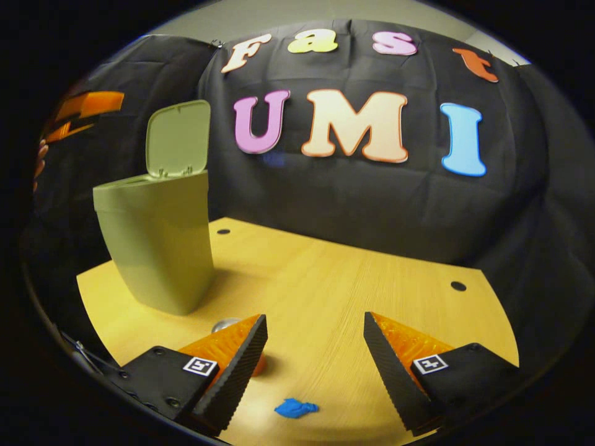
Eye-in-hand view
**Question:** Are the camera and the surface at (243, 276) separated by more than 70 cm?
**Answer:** No

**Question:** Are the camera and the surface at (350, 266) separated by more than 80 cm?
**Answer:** No

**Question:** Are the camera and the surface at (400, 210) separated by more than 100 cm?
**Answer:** No

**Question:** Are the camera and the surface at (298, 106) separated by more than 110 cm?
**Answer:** No

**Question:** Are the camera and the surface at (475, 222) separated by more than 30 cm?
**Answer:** Yes

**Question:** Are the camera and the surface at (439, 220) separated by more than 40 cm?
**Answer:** Yes

